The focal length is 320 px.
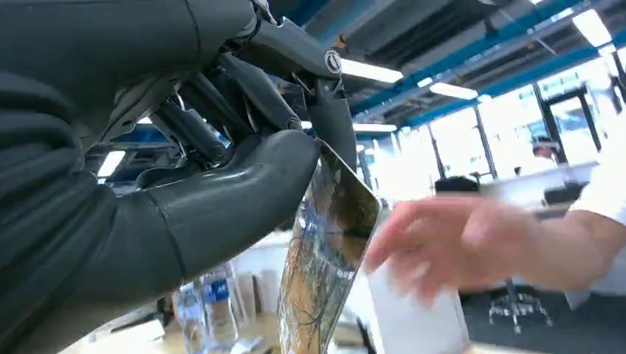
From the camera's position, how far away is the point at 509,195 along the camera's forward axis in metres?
2.234

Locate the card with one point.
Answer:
(325, 258)
